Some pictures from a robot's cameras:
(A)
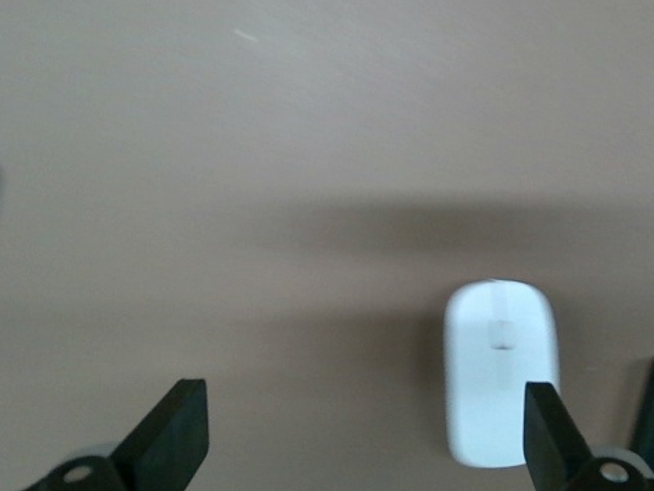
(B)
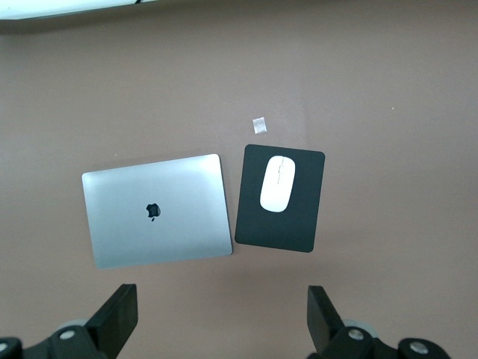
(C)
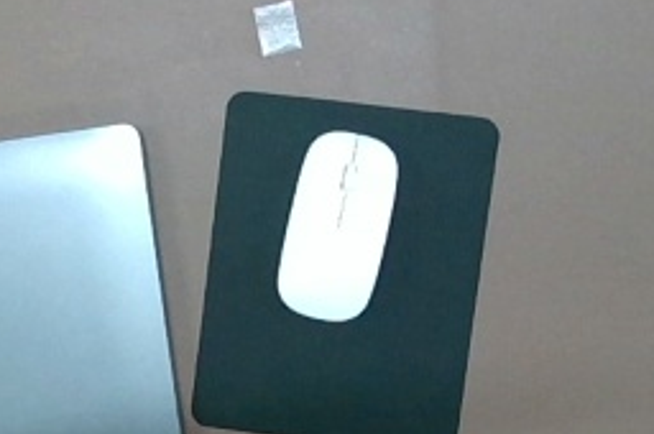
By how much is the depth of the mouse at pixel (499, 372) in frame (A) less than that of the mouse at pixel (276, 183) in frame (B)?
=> 27.5 cm
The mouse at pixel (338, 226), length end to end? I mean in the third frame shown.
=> 11.1 cm
